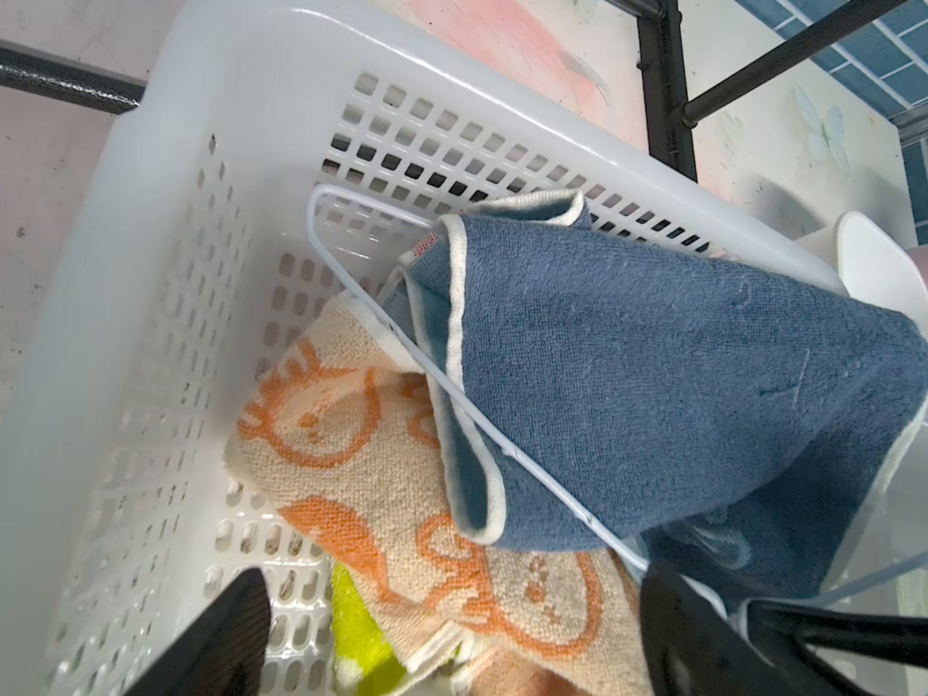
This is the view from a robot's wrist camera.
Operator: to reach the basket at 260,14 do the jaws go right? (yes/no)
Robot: No
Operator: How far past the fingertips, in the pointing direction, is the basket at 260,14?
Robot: About 3.5 inches
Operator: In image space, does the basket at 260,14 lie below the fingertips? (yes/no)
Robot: No
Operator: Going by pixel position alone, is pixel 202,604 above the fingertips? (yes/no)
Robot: No
